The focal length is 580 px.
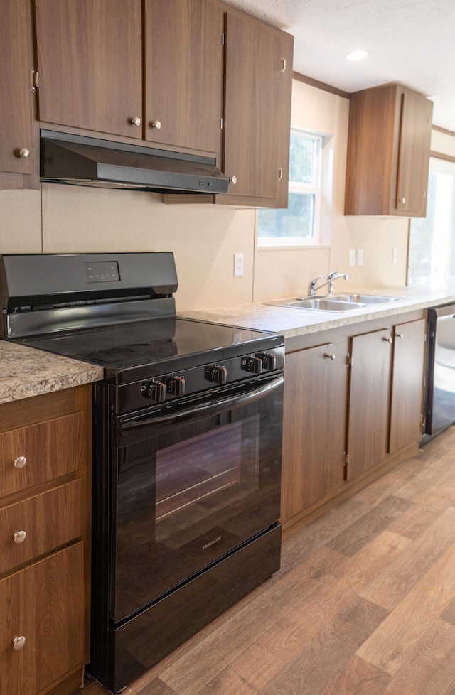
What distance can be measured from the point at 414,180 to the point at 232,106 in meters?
1.86

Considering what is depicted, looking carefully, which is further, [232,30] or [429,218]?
[429,218]

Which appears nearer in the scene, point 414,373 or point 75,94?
point 75,94

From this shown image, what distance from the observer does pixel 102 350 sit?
69.1 inches

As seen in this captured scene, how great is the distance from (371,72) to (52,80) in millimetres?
2180

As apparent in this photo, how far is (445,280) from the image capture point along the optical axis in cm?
556

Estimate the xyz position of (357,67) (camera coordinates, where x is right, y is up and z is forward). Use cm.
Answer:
(71, 154, 317)

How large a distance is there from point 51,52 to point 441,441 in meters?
3.28

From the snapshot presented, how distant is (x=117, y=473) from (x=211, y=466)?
41 cm

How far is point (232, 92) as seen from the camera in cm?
235

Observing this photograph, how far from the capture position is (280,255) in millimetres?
3260

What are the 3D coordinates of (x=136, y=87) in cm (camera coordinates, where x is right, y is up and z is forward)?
(-31, 89, 198)

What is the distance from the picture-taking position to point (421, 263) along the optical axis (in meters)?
5.13

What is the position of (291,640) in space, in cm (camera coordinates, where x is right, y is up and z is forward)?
(21, -98, 192)

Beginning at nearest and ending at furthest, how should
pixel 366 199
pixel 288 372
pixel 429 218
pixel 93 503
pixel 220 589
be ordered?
pixel 93 503 → pixel 220 589 → pixel 288 372 → pixel 366 199 → pixel 429 218

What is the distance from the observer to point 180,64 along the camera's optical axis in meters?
2.12

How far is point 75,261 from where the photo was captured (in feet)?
6.99

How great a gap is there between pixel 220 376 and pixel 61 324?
66 centimetres

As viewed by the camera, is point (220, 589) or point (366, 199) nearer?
point (220, 589)

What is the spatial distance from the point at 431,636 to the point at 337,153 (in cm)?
276

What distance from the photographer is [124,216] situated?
7.83 ft

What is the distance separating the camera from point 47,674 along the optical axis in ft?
5.10

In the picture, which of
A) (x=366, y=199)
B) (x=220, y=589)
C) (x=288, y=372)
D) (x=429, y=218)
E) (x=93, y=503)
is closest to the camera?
(x=93, y=503)
